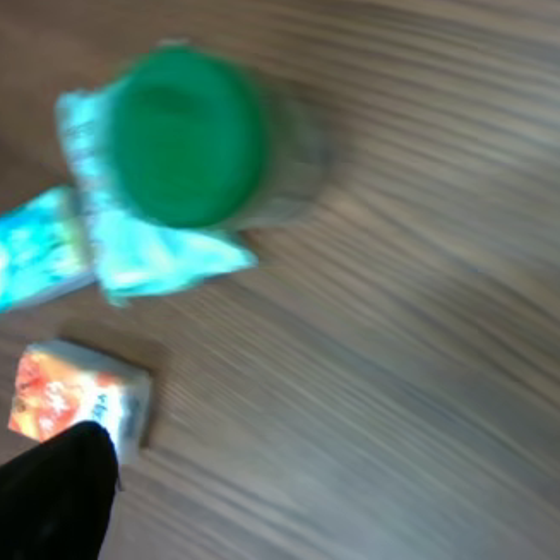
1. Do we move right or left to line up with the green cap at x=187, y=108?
left
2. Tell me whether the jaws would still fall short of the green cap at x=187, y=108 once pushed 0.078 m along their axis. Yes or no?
yes
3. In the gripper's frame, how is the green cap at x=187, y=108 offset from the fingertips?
0.063 m to the left, 0.035 m up and 0.125 m forward
